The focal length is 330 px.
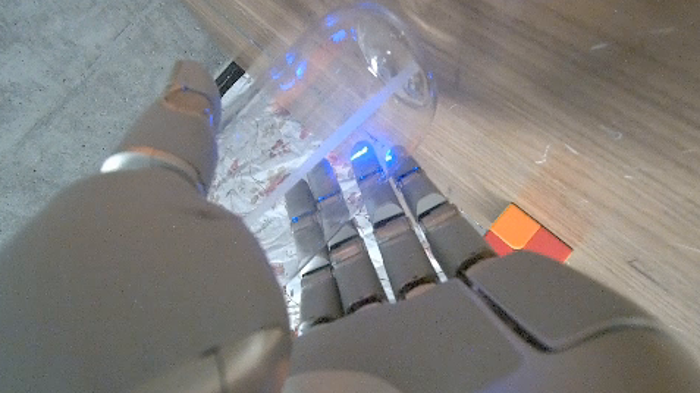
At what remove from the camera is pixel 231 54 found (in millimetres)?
811

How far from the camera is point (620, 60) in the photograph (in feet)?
0.351

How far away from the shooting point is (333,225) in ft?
0.415

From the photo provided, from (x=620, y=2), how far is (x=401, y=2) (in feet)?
0.327

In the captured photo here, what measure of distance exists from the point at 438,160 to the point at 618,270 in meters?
0.144

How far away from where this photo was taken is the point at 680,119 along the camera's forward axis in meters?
0.104

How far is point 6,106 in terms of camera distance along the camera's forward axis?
0.684m

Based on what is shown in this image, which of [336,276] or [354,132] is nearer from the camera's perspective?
[336,276]

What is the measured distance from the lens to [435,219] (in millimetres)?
119

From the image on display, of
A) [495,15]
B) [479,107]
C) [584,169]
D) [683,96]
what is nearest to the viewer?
[683,96]

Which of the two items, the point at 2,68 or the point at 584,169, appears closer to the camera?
the point at 584,169

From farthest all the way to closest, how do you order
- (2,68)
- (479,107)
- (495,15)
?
(2,68), (479,107), (495,15)

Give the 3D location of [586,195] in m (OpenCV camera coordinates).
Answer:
(0.121, 0.000, 0.165)

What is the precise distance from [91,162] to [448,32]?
963mm

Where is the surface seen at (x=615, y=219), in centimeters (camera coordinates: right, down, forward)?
(13.3, 1.1, 16.1)

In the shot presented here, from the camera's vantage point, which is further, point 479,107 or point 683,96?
point 479,107

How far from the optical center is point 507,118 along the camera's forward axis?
0.171 meters

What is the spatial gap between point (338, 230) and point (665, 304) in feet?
0.643

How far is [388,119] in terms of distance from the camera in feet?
0.459

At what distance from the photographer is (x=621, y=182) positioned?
0.141 meters

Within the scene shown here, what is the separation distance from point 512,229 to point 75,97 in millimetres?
902

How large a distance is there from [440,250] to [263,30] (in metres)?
0.391

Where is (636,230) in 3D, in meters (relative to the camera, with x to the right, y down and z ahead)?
(0.140, 0.016, 0.156)
